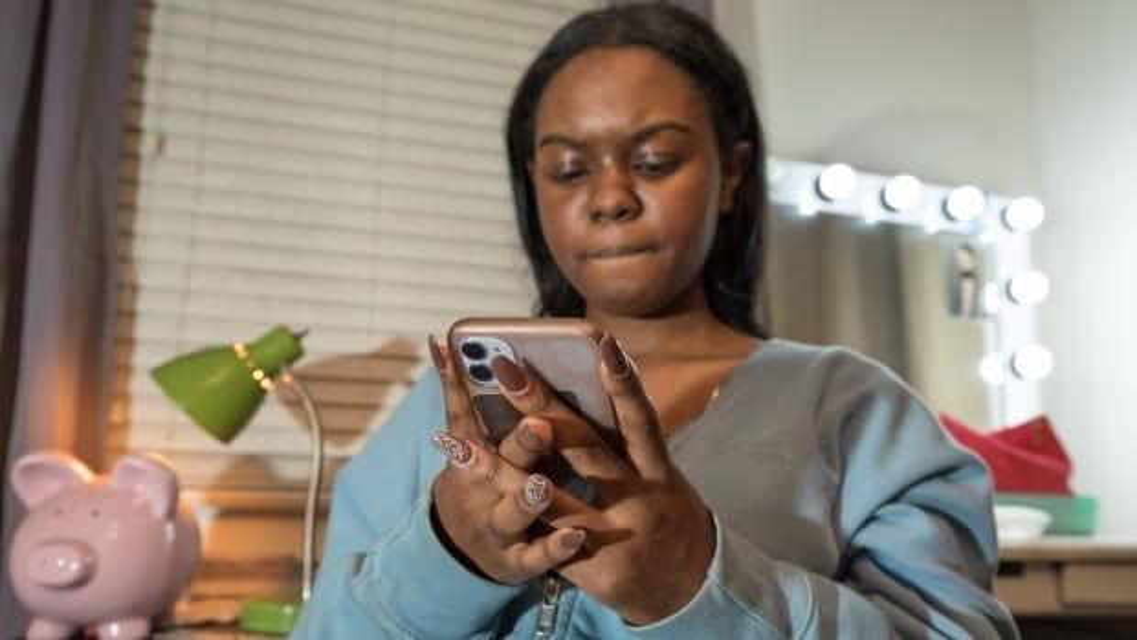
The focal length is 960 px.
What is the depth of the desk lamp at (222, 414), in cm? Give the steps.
Endpoints: (199, 349), (286, 634)
True span ≈ 34.9 cm
Apparent span = √((286 - 199)² + (634 - 349)²) = 298 px
Depth = focal length · true span / apparent span = 960 · 34.9 / 298 = 112.4 cm
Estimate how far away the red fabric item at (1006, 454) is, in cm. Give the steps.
Endpoints: (940, 416), (1070, 492)
True span ≈ 23.8 cm
Apparent span = √((1070 - 940)² + (492 - 416)²) = 151 px
Depth = focal length · true span / apparent span = 960 · 23.8 / 151 = 151.3 cm
